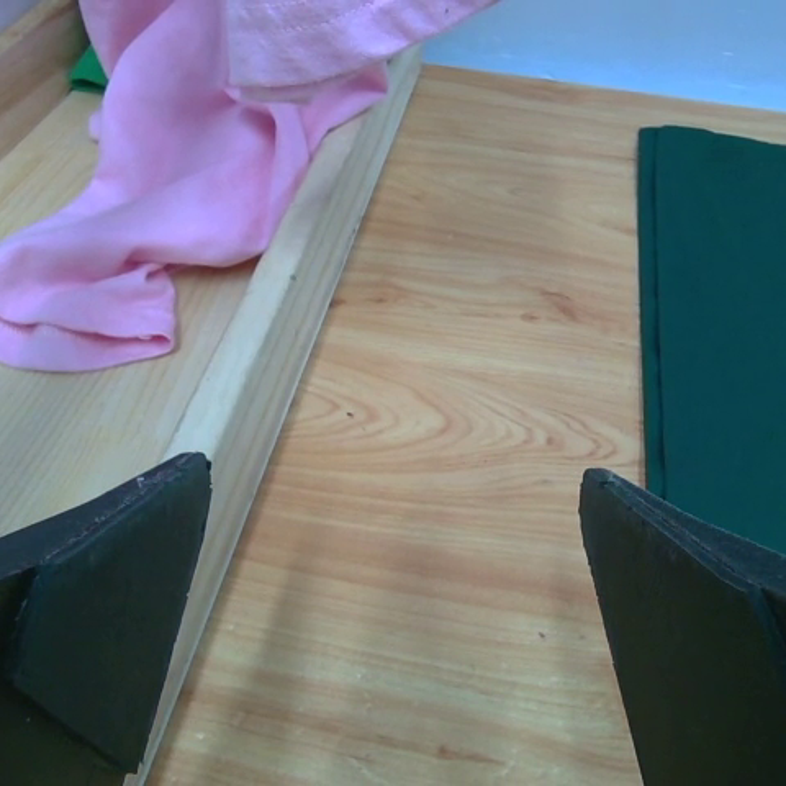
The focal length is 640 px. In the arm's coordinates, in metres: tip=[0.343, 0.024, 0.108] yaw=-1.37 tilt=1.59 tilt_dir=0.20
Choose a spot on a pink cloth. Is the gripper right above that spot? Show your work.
Pink cloth: pixel (202, 164)
Spot straight below the gripper: (387, 629)
Offset right in the picture ≈ -0.101 m
Offset up in the picture ≈ 0.219 m
Picture right, in the arm's axes = (cos(yaw), sin(yaw)) = (cos(-1.37), sin(-1.37)) = (0.199, -0.980)
Picture up, in the arm's axes = (-sin(yaw), cos(yaw)) = (0.980, 0.199)
Move = offset right * picture right + offset up * picture up = -0.101 * (0.199, -0.980) + 0.219 * (0.980, 0.199) = (0.195, 0.143) m
Target = tip + move = (0.343, 0.024) + (0.195, 0.143) = (0.538, 0.167) m
Distance to move = sqrt(0.195^2 + 0.143^2) = 0.242 m
Lined up (within 0.02 m)? 0.242 >= 0.02, so no
